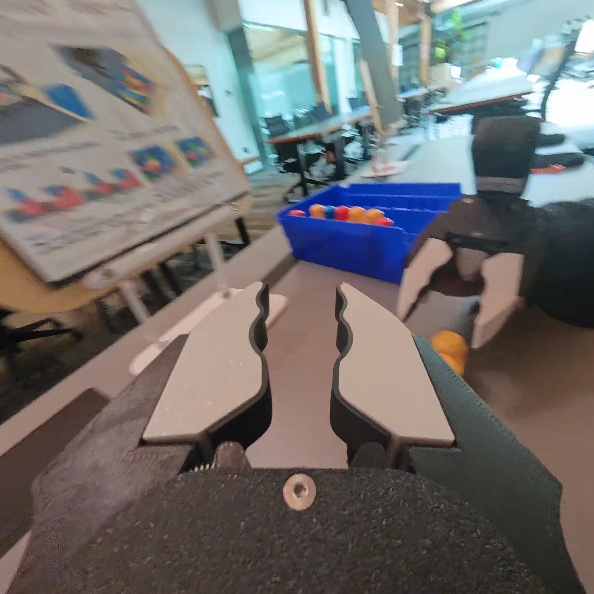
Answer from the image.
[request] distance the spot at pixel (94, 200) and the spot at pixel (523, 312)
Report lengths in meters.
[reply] 0.514 m
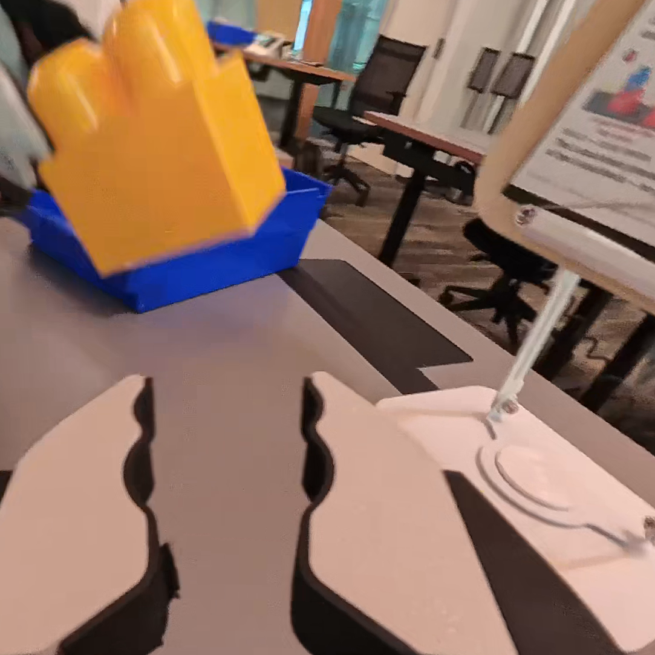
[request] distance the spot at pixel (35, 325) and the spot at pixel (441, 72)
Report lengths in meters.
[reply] 5.476 m
